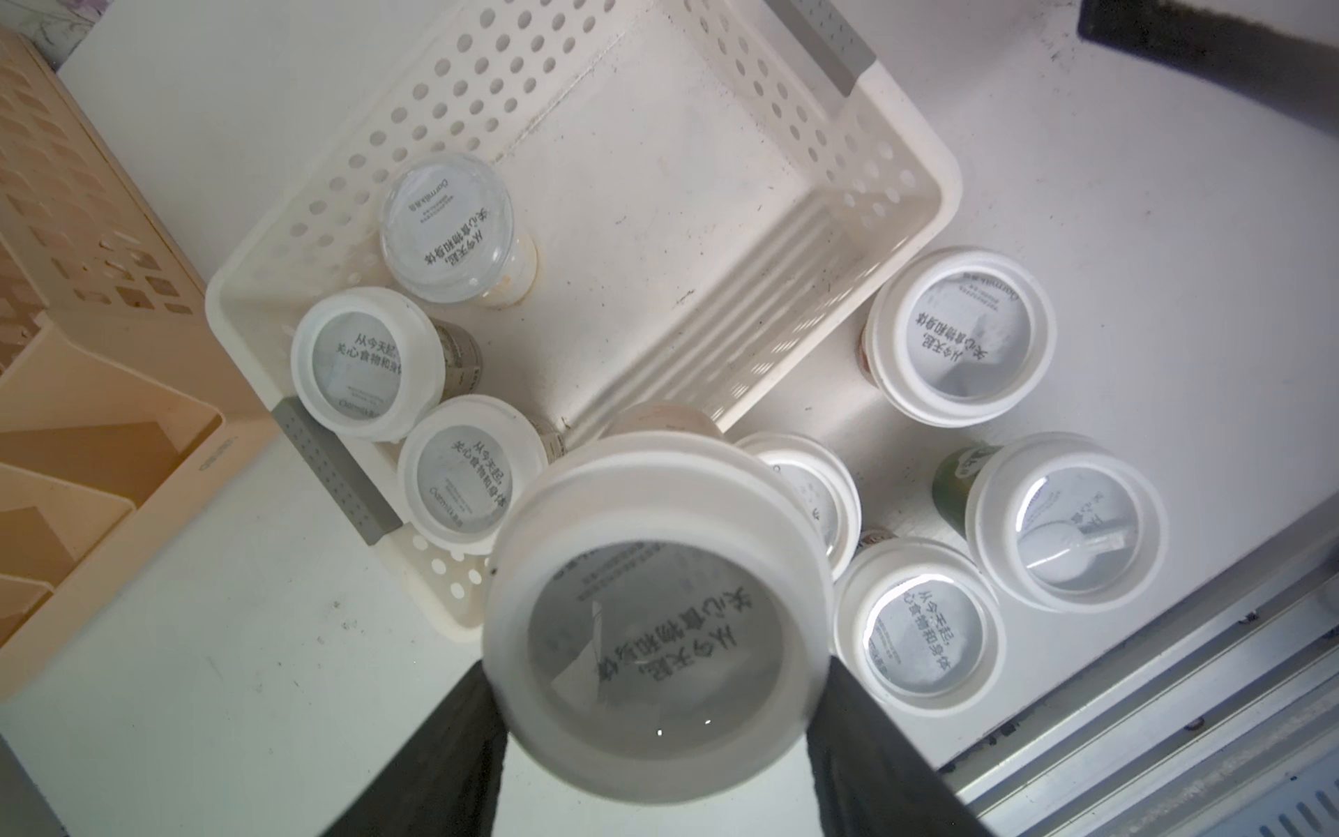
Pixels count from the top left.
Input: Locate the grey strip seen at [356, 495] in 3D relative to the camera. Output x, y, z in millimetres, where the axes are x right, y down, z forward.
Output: (-144, 37, 221)
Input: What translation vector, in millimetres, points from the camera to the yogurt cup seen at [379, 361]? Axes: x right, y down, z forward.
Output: (-139, -23, 231)
